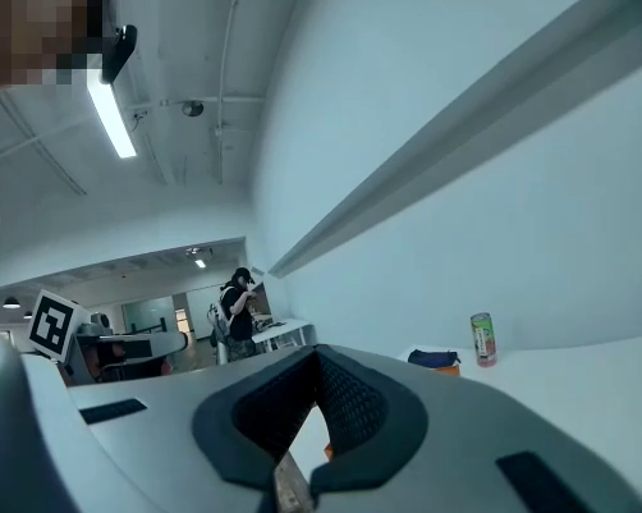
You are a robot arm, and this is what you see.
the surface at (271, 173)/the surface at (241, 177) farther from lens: surface at (241, 177)
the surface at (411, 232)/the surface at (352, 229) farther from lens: surface at (352, 229)
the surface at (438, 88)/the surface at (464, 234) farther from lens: surface at (464, 234)
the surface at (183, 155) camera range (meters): 2.21
